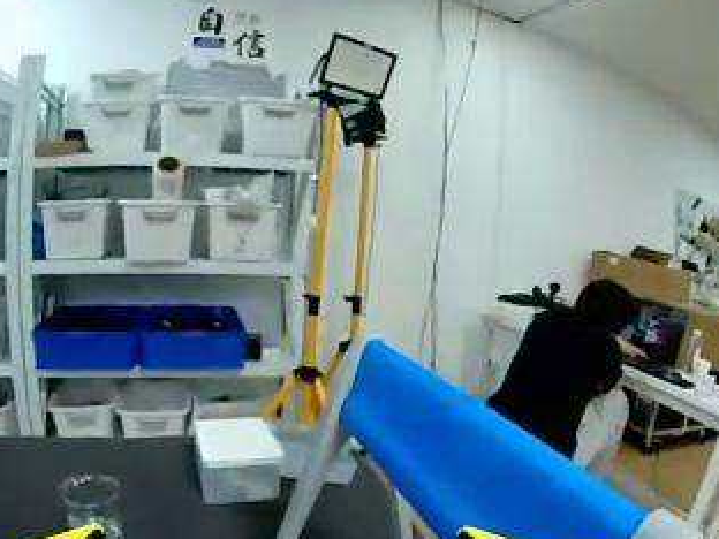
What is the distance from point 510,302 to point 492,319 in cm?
13.2

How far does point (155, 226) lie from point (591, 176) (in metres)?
2.860

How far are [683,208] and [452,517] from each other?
176.01 inches

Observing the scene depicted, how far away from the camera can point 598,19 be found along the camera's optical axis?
250.5 centimetres

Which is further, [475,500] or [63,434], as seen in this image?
[63,434]

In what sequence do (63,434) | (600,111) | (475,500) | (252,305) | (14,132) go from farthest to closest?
(600,111), (252,305), (63,434), (14,132), (475,500)

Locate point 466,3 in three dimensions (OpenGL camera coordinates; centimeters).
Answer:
(71.7, 168.9, -269.0)

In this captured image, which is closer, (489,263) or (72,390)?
(72,390)

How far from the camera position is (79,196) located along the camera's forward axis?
194.6 centimetres

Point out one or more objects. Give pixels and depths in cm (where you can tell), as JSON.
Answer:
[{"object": "blue roller stand", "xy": [471, 443], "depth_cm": 22.1}, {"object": "clear beaker", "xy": [93, 507]}]

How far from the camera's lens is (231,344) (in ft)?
5.907

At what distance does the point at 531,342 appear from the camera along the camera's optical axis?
1551mm

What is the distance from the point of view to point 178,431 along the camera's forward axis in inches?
74.34

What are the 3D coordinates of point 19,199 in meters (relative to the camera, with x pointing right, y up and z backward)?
(-1.257, 0.329, -1.514)

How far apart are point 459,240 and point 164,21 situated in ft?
6.541

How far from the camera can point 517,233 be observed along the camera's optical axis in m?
2.946

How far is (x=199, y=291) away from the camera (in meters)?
2.320

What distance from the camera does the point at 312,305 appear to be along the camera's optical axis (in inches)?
73.05
